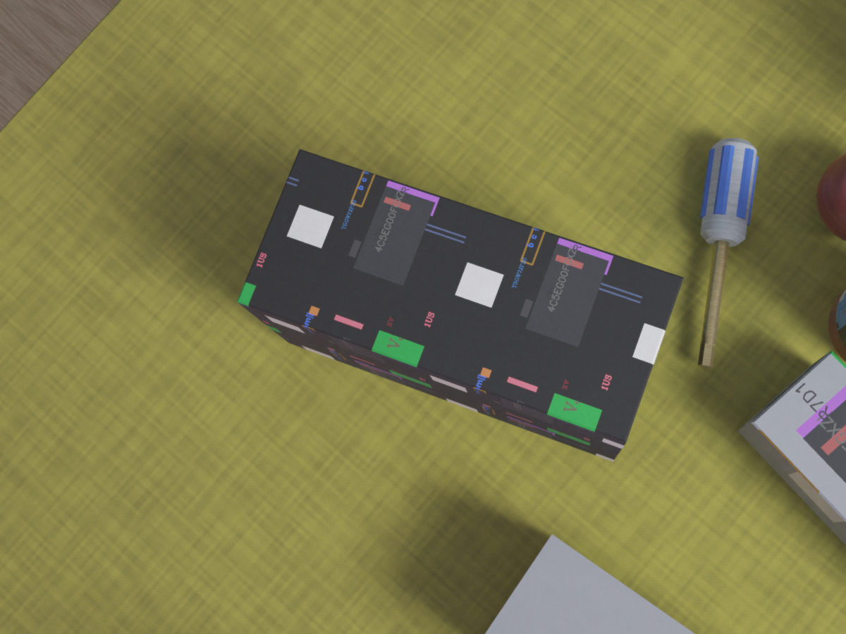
### Compared with the box @ (461, 303), is the screwdriver @ (724, 222) closer to the camera? Return a boolean.
False

### Compared with the spot at (244, 124), is the spot at (663, 296) closer to the camera? Return a boolean.
True

### Compared with the spot at (136, 146), is the spot at (658, 612) closer to the camera? Return a boolean.
True

### Compared with the spot at (509, 394), is the spot at (527, 519) closer to the camera? Return a boolean.
False

### Report the depth value at the spot at (353, 236). (Unit: cm) No need to be exact. Tell me briefly.
Around 46 centimeters.

